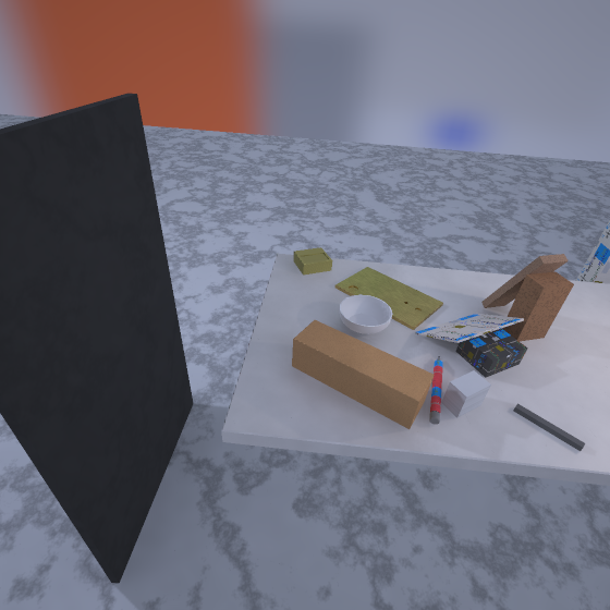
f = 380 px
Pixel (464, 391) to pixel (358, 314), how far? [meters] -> 0.27 m
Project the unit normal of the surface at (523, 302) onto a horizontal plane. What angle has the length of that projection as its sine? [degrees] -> 90 deg
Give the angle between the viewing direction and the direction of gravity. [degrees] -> 54 deg
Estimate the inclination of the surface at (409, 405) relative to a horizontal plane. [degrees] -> 90 deg
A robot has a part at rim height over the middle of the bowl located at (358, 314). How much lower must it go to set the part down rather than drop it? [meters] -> 0.03 m
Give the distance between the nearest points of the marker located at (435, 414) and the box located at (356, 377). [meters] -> 0.01 m
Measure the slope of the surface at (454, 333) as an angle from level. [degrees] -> 30 deg
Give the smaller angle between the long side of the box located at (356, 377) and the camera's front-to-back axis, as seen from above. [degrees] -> 58 deg
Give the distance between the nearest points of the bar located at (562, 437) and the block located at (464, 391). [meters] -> 0.05 m
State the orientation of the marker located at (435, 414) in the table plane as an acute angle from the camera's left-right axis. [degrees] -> 71 deg
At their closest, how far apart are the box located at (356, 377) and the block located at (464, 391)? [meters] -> 0.03 m
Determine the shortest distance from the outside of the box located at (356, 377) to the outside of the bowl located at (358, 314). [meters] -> 0.07 m
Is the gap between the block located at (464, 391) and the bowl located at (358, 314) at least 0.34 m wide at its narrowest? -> No
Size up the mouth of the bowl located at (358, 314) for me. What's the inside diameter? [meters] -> 0.10 m
